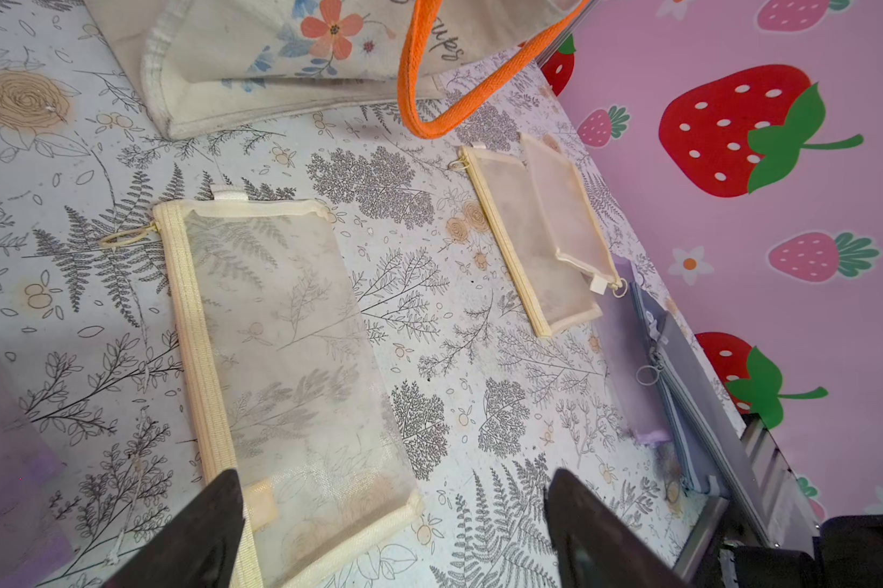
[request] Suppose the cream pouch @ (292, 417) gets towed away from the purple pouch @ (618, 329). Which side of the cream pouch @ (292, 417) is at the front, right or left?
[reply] left
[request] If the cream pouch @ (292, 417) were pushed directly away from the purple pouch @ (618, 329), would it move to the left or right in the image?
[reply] left
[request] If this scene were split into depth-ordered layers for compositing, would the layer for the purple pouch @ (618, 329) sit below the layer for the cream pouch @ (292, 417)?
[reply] yes
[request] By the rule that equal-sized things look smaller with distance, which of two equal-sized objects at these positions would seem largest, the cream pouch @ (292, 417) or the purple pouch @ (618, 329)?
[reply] the cream pouch
